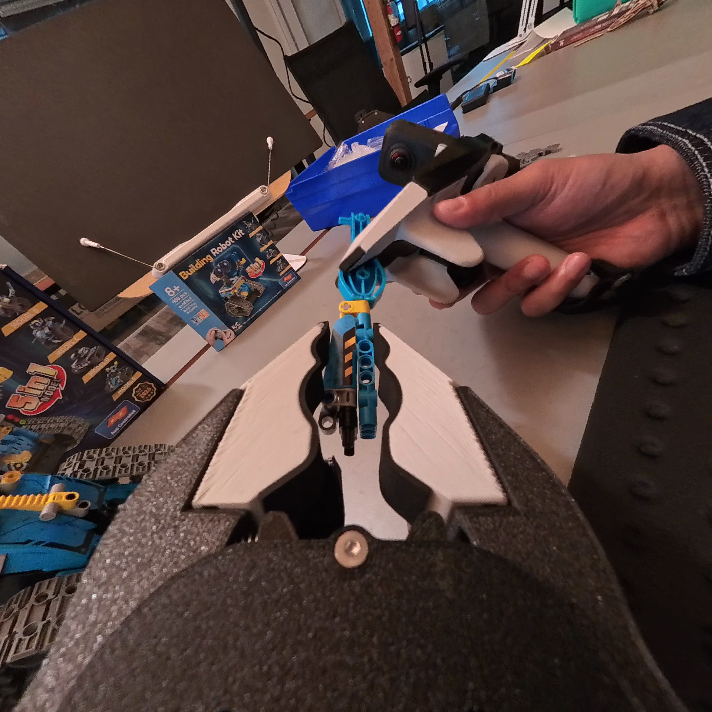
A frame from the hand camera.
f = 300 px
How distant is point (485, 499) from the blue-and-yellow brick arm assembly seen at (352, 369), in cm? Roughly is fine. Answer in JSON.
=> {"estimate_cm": 8}
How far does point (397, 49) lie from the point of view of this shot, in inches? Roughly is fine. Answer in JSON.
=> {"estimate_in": 132}
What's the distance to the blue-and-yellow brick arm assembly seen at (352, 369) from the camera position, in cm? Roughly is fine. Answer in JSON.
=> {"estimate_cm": 13}
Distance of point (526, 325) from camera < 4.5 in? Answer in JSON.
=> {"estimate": false}
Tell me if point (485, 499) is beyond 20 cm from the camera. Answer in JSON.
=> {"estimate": false}
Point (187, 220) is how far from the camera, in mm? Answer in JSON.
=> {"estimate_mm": 430}
